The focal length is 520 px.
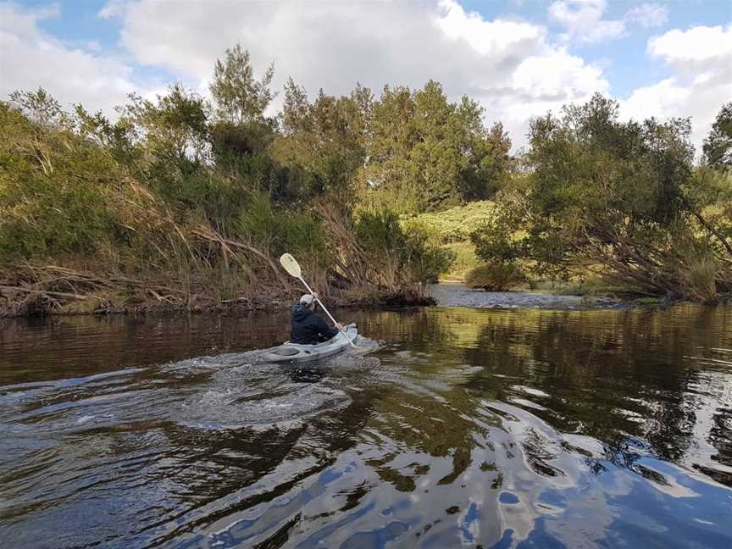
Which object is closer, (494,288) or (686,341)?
(686,341)

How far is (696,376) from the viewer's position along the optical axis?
7.92 m

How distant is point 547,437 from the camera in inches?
203

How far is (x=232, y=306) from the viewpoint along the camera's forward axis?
20.6 meters

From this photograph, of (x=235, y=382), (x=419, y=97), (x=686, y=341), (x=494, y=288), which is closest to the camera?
(x=235, y=382)

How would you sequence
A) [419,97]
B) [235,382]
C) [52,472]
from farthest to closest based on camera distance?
[419,97] → [235,382] → [52,472]

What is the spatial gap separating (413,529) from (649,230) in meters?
22.3

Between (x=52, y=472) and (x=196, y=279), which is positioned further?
(x=196, y=279)

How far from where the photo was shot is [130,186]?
21312 mm

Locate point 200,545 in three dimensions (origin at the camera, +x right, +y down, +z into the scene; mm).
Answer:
(-1016, 1660, 3186)

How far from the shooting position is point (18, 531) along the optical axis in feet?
10.9

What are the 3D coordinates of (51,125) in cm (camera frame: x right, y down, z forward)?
(-1409, -666, 2325)

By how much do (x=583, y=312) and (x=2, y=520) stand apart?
17930 millimetres

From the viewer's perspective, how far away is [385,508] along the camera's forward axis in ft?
12.1

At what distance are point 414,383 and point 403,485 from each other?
3478 millimetres

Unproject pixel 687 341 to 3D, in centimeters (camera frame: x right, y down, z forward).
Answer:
(703, 147, 1135)

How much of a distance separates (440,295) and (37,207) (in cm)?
1816

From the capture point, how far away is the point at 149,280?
20219mm

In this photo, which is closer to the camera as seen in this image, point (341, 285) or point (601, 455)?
point (601, 455)

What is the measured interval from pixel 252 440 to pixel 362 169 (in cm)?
4860

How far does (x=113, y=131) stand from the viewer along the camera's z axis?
20.9m

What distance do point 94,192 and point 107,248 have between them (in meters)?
2.29

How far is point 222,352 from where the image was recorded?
34.8ft
